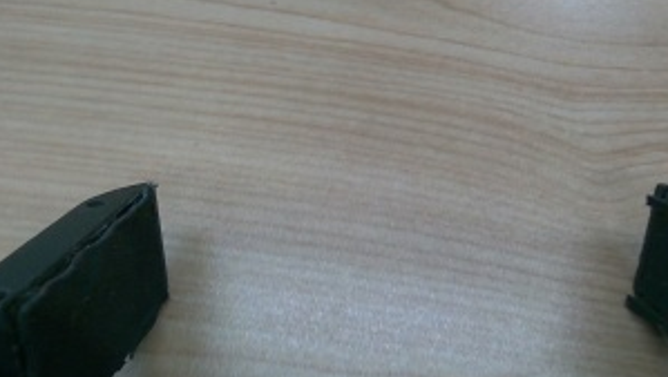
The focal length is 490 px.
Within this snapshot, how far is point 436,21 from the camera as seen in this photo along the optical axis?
126 mm

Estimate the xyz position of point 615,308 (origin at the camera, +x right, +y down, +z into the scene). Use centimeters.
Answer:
(5.5, 2.4, 9.3)

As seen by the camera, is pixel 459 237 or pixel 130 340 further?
pixel 459 237

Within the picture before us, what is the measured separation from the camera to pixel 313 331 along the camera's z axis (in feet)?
0.307

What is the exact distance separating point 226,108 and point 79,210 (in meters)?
0.050

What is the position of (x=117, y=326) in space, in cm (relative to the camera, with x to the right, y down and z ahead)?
(-3.2, 2.0, 7.3)

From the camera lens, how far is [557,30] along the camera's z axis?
12.3 cm

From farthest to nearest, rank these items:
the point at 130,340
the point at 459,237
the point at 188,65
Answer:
1. the point at 188,65
2. the point at 459,237
3. the point at 130,340

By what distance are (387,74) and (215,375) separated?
0.252 ft

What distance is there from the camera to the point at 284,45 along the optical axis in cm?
12.4

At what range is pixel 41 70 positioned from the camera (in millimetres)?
124

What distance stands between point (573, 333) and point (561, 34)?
0.076m

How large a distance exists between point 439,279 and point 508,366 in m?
0.020

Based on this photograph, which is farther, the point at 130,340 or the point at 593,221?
the point at 593,221

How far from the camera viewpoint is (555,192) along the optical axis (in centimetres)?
10.4

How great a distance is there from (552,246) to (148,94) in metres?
0.099

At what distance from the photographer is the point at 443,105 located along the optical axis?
0.114 m

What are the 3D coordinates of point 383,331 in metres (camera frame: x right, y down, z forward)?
(0.009, 0.027, 0.093)

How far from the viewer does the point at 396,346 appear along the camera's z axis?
0.301ft

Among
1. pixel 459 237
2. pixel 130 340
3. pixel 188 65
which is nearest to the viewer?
pixel 130 340

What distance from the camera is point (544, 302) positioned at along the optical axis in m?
0.094

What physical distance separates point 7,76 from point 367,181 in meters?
0.094
